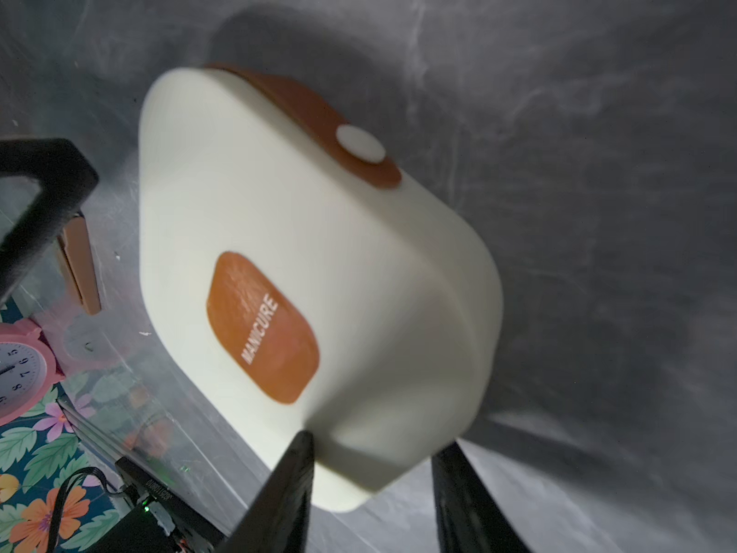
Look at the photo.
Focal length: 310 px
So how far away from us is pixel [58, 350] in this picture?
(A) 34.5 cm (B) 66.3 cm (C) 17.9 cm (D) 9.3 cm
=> (A)
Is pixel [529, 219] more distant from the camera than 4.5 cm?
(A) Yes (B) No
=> (A)
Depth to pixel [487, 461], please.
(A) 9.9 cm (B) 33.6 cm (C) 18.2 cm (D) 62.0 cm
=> (A)
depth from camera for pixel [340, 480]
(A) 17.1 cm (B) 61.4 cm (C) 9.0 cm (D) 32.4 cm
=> (C)
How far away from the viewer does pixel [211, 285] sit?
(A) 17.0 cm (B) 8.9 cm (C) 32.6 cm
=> (B)
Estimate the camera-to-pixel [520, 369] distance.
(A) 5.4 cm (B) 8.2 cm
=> (B)
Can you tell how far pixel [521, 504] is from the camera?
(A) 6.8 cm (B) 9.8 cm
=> (B)
